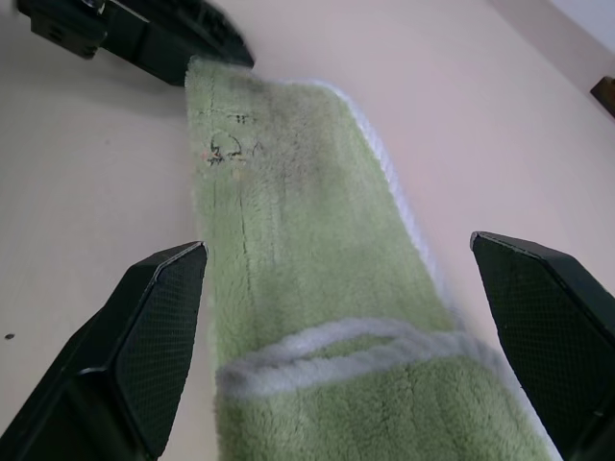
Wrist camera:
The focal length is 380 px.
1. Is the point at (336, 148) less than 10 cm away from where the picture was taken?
no
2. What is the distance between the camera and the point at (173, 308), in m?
~0.078 m
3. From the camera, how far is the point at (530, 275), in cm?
~7.7 cm
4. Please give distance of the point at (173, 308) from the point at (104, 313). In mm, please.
~16 mm
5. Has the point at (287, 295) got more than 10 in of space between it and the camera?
no
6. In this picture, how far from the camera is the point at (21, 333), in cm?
~13.8 cm
